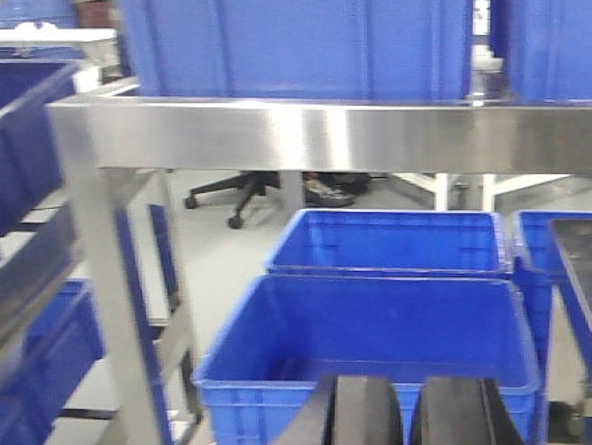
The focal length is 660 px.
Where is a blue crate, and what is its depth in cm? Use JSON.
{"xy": [241, 40], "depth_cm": 61.1}
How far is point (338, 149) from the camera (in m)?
0.603
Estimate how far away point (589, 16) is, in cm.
59.6
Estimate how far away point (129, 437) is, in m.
0.767
